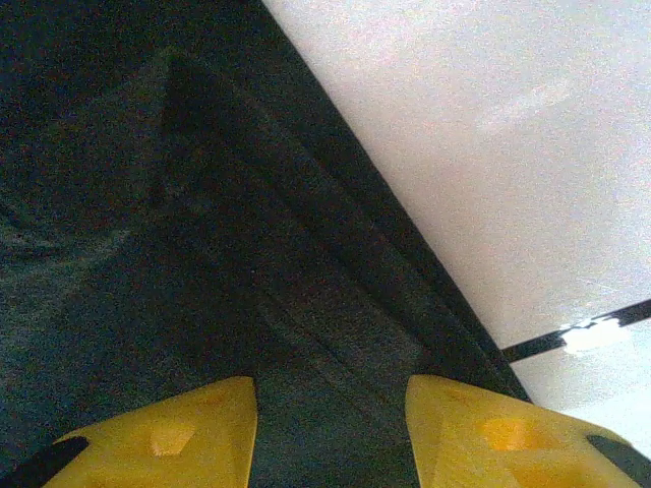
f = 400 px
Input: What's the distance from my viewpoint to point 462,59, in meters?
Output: 0.074 meters
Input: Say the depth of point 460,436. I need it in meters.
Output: 0.063 meters
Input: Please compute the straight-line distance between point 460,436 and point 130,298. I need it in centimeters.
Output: 7.3 centimeters
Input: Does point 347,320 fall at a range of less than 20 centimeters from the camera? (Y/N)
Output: Y
